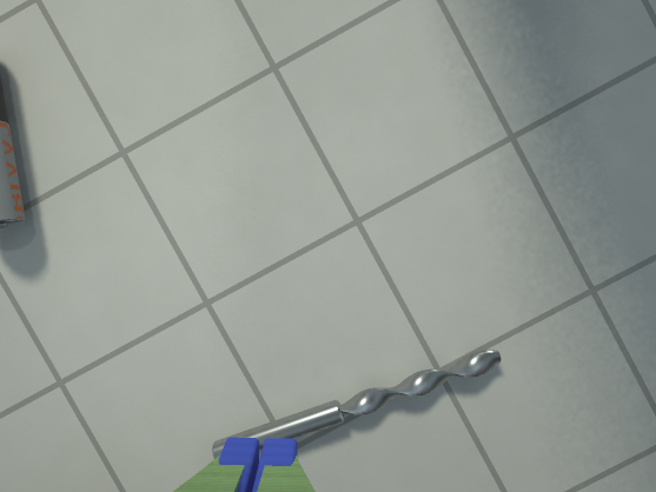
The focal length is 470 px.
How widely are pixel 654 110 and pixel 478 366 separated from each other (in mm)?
91

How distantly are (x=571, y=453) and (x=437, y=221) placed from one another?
8.2 cm

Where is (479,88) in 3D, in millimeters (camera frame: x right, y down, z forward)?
(45, -46, 138)

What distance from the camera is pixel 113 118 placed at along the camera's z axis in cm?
13.7

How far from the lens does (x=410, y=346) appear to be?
143mm

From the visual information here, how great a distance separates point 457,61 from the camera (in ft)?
0.45

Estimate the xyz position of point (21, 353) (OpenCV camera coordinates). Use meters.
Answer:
(-0.094, 0.033, 0.141)

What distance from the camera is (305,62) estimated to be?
137 mm

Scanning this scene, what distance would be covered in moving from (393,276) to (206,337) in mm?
60

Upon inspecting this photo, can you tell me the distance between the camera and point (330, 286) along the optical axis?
0.14 m

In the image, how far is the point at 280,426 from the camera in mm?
137

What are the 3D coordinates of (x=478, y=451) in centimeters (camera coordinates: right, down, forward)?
(4.6, 6.3, 14.5)

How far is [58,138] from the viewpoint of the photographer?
0.14m

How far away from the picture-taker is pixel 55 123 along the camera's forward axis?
0.14 meters

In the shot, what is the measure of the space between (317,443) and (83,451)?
72mm

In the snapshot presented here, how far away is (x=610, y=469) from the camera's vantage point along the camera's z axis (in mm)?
146
